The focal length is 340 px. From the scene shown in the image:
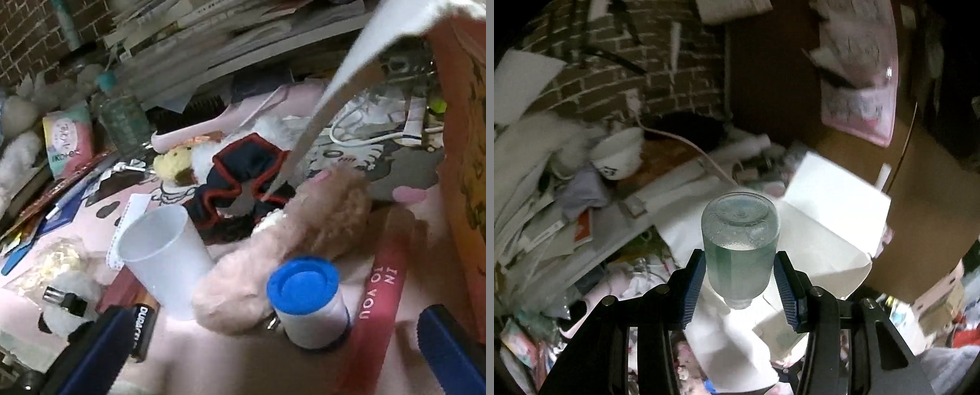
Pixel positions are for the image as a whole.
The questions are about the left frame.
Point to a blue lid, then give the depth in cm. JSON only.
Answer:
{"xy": [307, 304], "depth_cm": 12.0}

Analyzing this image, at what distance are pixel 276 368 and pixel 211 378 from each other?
32 millimetres

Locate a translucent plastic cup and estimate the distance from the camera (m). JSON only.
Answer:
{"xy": [164, 254], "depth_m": 0.149}

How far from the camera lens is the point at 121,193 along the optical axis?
0.34 meters

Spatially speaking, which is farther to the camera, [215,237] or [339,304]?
[215,237]

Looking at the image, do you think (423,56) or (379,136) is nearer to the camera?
(379,136)

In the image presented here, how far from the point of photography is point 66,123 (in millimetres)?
398

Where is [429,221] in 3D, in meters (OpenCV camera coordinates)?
(0.105, 0.013, 0.168)

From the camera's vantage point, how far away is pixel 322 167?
0.25 m

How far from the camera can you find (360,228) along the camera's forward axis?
0.16m

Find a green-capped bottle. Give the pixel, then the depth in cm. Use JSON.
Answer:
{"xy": [120, 113], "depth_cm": 36.8}

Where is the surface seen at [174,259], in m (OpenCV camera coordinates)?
(-0.033, 0.029, 0.153)

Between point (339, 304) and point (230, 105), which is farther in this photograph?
point (230, 105)

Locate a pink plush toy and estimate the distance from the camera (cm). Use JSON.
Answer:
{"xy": [295, 244], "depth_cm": 14.6}

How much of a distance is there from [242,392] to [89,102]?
552mm

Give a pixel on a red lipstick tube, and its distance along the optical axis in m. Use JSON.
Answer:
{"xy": [374, 321], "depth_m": 0.120}

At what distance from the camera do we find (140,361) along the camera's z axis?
160 mm

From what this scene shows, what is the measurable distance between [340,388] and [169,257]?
0.307ft

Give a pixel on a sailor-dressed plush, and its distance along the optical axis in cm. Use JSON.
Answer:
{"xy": [218, 173], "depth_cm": 19.3}

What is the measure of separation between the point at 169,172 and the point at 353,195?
18.0 cm

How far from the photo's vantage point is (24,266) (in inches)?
11.63

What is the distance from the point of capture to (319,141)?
0.914 feet

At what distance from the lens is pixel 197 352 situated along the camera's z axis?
15.7cm
